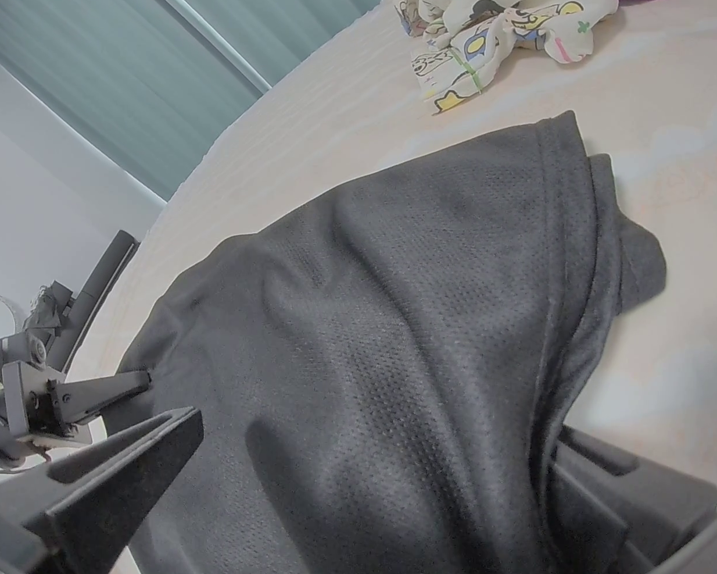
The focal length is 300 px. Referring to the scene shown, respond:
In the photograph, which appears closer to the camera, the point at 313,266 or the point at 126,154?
the point at 313,266

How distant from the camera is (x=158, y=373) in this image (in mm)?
213

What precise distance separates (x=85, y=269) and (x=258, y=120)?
2.31m

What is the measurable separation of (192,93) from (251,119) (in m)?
1.08

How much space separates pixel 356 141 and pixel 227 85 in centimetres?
171.1

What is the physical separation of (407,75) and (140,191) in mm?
2722

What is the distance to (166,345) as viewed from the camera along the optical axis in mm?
219

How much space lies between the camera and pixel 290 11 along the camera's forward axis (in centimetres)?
106.2

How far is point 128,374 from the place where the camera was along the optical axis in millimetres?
208

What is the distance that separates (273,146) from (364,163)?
28.5 centimetres

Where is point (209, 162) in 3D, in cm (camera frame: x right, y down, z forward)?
(-51.1, -42.4, 90.7)

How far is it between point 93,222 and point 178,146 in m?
1.03

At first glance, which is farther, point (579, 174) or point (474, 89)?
point (474, 89)

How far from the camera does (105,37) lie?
1055 millimetres

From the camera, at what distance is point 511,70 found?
0.15 metres

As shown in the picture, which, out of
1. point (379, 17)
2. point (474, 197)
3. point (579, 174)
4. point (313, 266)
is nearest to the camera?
point (579, 174)

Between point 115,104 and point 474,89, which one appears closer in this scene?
point 474,89

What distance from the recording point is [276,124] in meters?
0.51

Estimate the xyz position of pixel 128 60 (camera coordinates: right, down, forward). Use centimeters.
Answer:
(-138.1, -135.9, 121.0)

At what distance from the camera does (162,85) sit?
1.37 meters

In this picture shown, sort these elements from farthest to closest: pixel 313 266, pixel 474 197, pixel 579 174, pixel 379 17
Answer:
pixel 379 17
pixel 313 266
pixel 474 197
pixel 579 174

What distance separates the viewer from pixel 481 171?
10.4 cm

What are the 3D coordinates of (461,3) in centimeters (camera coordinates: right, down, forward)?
(8.4, -21.1, 16.6)
